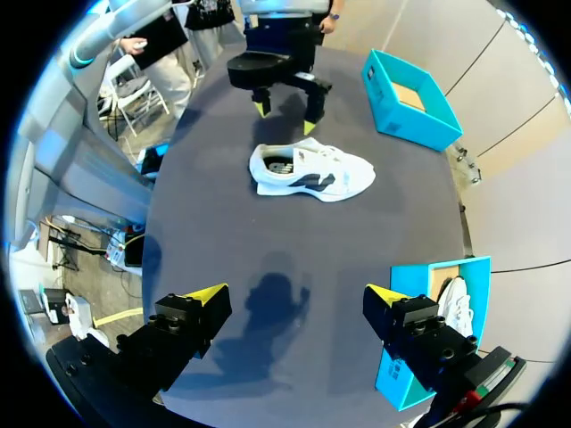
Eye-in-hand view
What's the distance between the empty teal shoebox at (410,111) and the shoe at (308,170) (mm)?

363 millimeters

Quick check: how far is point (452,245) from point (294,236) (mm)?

514 millimeters

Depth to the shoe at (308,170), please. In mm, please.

356 millimeters

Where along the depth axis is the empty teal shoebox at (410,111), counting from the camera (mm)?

391 millimeters

